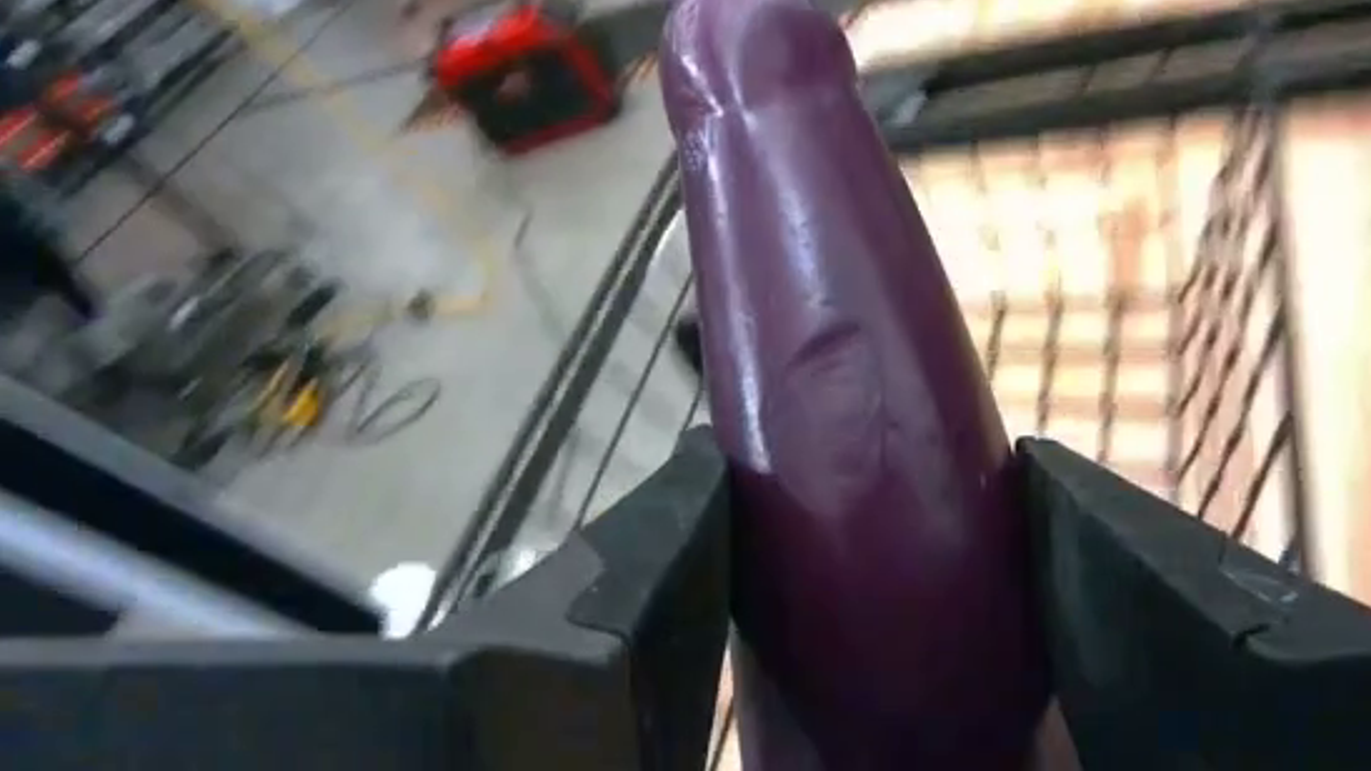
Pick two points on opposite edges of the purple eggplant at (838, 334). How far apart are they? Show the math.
Actual size ≈ 3.2 cm
Edge pixels: (703, 358), (960, 313)
Size in pixels = √((960 - 703)² + (358 - 313)²) = 261 px
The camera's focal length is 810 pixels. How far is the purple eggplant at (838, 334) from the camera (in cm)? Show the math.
Depth = focal length × actual size / size in pixels = 810 × 3.2 / 261 = 9.9 cm
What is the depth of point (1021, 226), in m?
0.402
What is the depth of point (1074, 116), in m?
0.430
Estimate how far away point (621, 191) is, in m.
2.279
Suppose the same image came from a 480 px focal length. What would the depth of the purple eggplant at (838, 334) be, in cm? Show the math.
Depth = focal length × actual size / size in pixels = 480 × 3.2 / 261 = 5.9 cm
